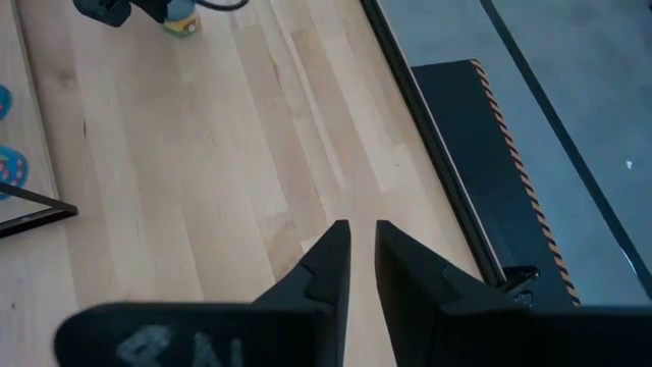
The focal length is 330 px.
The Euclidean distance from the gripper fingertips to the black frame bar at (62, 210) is 447 mm.
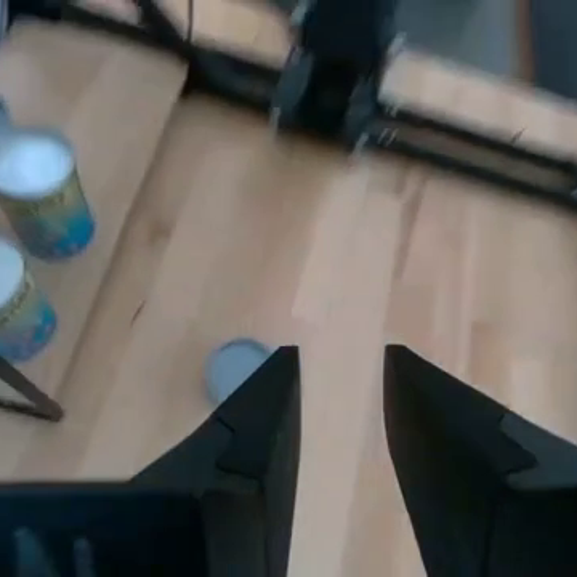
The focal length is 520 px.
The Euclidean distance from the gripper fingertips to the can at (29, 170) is 368 mm.
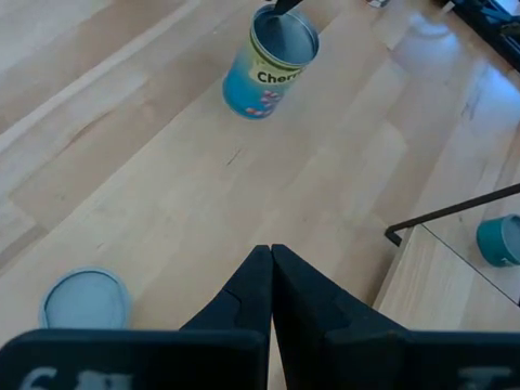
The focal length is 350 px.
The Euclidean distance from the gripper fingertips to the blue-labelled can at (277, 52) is 253 mm.
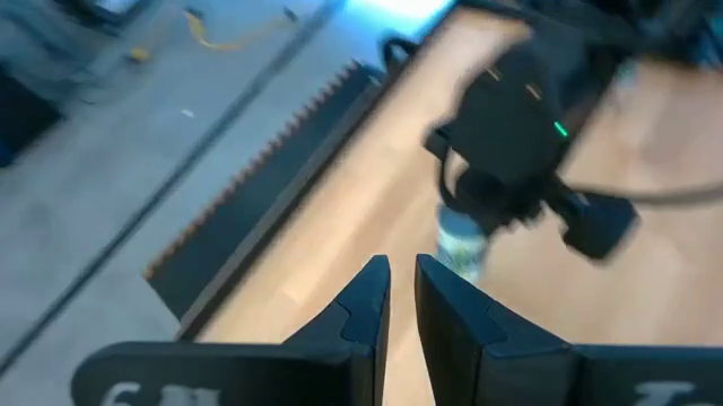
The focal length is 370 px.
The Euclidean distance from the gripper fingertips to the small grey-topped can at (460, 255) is 303 mm.
